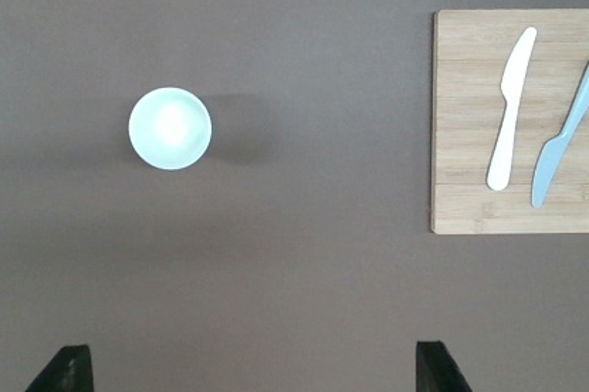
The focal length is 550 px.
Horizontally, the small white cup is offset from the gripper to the left.
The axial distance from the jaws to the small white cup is 0.353 meters.
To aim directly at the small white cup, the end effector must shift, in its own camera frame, up.
